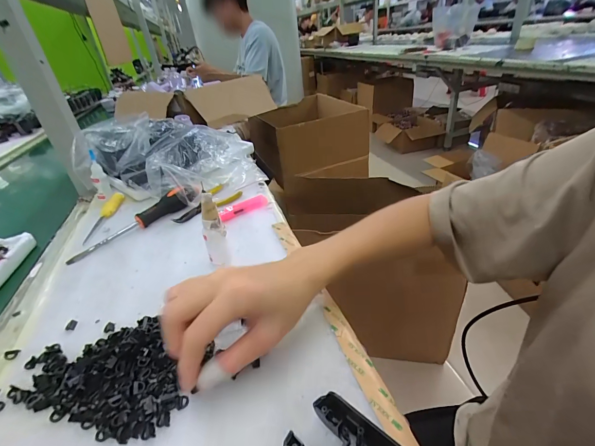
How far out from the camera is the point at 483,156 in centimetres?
166.4

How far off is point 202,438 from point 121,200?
17.39 inches

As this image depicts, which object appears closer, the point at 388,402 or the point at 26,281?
the point at 388,402

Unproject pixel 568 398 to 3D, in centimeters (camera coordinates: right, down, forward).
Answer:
(20.2, 13.1, 22.4)

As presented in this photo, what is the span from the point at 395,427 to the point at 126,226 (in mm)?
432

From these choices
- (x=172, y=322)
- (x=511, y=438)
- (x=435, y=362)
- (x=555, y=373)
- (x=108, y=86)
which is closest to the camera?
(x=172, y=322)

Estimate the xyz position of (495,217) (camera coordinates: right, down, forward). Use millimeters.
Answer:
(179, -5, 273)

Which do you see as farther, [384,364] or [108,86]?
[108,86]

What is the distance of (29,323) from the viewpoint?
0.30m

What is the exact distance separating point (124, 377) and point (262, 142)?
4.410ft

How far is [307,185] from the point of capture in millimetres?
1064

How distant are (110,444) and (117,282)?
0.615 ft

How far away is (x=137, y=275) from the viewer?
36.1 cm

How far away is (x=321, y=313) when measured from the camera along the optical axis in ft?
0.92

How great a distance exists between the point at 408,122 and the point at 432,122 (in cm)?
18.3

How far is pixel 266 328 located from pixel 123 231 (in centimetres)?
33.6

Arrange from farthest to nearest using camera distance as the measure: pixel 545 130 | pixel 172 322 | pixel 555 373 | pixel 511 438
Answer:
1. pixel 545 130
2. pixel 511 438
3. pixel 555 373
4. pixel 172 322

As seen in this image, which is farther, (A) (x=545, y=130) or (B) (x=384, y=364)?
(A) (x=545, y=130)

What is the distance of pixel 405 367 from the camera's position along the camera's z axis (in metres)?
0.99

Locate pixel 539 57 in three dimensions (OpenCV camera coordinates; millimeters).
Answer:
(1036, -709, 1290)

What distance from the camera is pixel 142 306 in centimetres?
31.4

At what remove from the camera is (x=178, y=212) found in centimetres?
46.5

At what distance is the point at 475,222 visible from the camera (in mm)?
290
